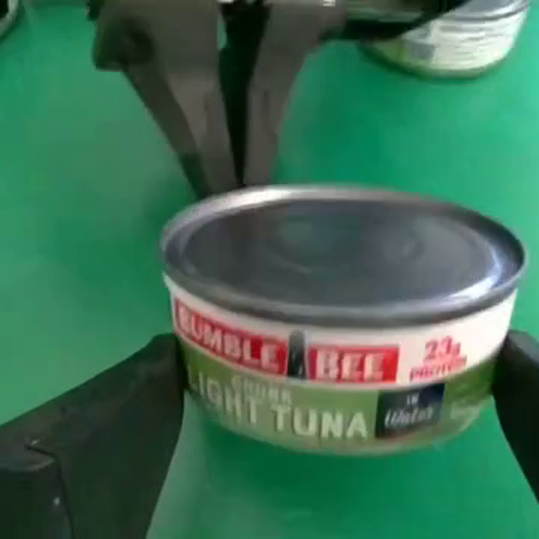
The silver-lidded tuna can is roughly 68 mm across.
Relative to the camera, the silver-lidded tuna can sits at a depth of 82 mm.
